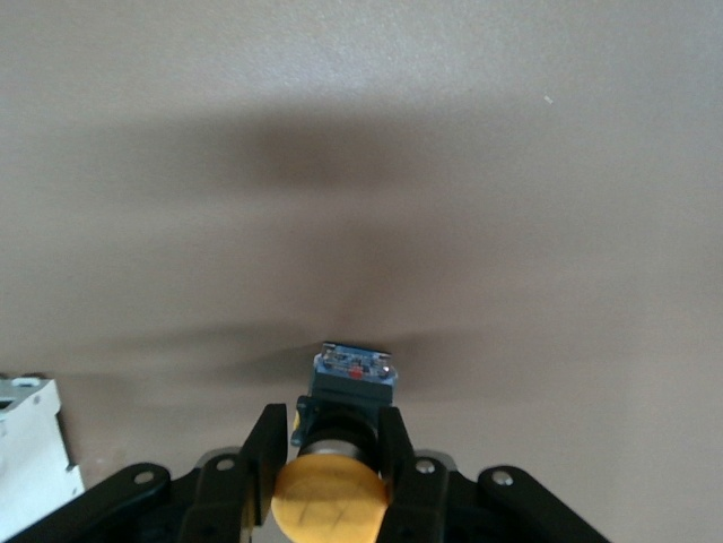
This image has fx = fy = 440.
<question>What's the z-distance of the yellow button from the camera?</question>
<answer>Around 13.2 cm.</answer>
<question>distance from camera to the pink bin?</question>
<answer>Not in this picture.</answer>
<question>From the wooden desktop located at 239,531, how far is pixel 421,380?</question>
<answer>Not found.</answer>
